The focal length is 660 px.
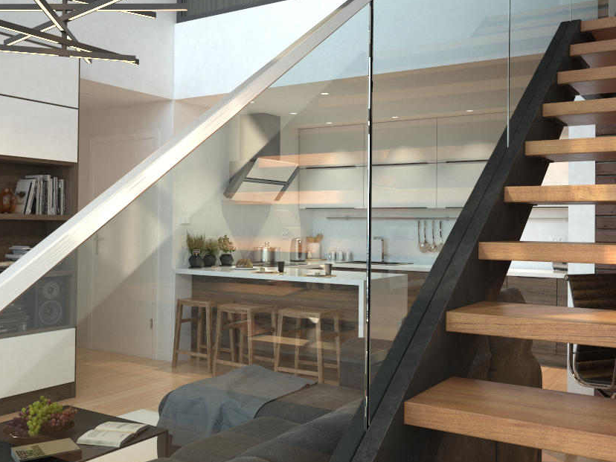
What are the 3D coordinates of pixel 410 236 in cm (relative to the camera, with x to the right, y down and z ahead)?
(25, 1, 161)

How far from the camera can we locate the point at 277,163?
1134 millimetres

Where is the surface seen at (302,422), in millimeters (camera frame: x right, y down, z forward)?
(-10, 350, 1212)

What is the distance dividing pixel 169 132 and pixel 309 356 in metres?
5.14

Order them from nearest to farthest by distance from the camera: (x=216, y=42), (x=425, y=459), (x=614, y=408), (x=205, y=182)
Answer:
1. (x=205, y=182)
2. (x=614, y=408)
3. (x=425, y=459)
4. (x=216, y=42)

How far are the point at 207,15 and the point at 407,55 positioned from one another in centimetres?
467

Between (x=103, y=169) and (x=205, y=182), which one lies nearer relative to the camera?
(x=205, y=182)

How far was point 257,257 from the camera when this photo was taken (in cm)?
109

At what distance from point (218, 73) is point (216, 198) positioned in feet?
16.3

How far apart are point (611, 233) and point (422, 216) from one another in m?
2.86

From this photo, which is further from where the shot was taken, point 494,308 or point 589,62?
point 589,62

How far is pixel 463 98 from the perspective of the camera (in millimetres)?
1912

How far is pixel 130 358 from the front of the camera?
86 centimetres

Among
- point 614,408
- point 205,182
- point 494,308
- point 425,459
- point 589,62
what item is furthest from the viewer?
point 589,62

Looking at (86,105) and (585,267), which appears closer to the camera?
(585,267)

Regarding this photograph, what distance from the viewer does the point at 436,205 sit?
5.73 feet

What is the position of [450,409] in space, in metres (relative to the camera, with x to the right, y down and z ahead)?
(0.31, 0.38, 1.42)

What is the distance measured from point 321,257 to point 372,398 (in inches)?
15.1

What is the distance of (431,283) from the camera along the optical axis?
5.66 feet

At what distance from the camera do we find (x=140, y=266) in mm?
875

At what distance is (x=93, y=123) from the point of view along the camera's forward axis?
6.64 meters

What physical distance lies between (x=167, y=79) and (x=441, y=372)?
491 centimetres

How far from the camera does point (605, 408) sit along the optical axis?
4.71 ft
